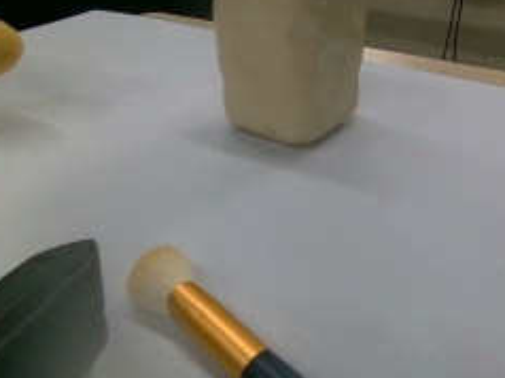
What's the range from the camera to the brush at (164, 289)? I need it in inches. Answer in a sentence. From the viewpoint of this photo, the brush at (164, 289) is 7.4 inches away.
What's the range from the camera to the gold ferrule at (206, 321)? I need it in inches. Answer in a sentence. From the viewpoint of this photo, the gold ferrule at (206, 321) is 7.0 inches away.
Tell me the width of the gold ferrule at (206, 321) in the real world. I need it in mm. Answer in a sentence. The gold ferrule at (206, 321) measures 16 millimeters across.
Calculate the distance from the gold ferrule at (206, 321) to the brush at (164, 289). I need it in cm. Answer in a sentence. The segment joining the gold ferrule at (206, 321) and the brush at (164, 289) has a length of 2.4 centimeters.
